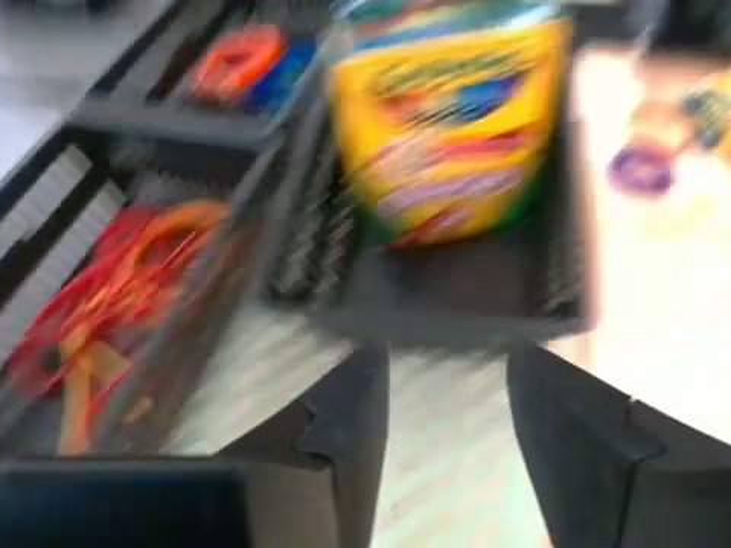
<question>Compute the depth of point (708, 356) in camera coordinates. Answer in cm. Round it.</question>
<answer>32</answer>
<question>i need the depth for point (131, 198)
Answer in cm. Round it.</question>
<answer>27</answer>
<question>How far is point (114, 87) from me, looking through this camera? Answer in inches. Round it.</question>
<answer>11</answer>
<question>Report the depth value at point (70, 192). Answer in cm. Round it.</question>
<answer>25</answer>
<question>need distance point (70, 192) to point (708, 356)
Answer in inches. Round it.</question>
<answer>16</answer>
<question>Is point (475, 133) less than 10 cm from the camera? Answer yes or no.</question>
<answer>no</answer>
